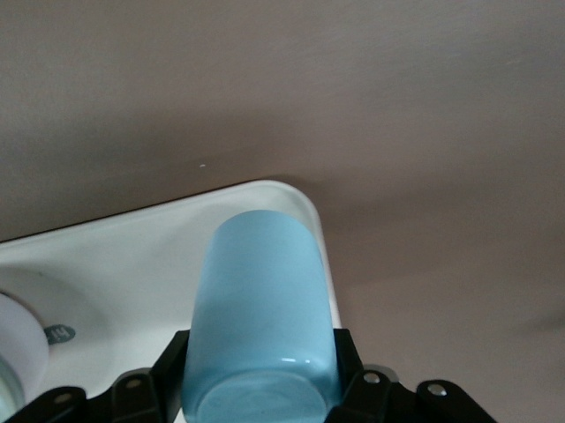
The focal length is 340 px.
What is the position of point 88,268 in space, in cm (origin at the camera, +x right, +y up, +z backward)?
(-13.3, -3.6, -23.0)

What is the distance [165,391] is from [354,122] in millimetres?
174

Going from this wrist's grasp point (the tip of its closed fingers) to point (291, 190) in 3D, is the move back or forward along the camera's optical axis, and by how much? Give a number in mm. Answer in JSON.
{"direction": "forward", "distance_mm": 57}

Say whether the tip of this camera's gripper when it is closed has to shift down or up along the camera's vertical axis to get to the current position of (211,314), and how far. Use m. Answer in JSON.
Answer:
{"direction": "up", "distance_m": 0.025}

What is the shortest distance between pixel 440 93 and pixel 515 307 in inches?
7.40

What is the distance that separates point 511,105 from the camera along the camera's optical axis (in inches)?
8.56

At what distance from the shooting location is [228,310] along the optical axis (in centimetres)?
12.7

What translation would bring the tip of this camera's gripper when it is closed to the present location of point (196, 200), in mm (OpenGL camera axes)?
(-47, 72, -55)

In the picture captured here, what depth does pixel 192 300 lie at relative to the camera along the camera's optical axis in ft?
0.807

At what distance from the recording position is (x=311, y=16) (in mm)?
189

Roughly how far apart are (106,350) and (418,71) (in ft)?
0.948

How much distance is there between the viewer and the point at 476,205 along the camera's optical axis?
0.789ft

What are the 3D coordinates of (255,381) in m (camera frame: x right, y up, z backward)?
(-0.010, -0.053, -0.109)

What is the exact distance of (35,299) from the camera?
0.768 ft

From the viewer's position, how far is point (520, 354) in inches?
11.65

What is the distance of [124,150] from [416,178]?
0.615ft

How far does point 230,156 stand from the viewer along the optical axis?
21.3cm

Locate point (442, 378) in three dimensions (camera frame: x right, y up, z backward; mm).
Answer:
(138, -143, -297)

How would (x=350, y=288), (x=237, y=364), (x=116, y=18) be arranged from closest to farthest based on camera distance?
(x=237, y=364)
(x=116, y=18)
(x=350, y=288)

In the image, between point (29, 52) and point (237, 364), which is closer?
point (237, 364)

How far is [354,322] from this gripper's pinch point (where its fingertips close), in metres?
0.124

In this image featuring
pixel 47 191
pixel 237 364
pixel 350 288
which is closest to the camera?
pixel 237 364

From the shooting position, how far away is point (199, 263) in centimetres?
23.6

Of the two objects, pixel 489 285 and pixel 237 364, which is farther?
pixel 489 285

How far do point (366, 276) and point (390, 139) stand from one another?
100 mm

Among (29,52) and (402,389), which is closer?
(402,389)

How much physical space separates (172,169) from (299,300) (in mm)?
125
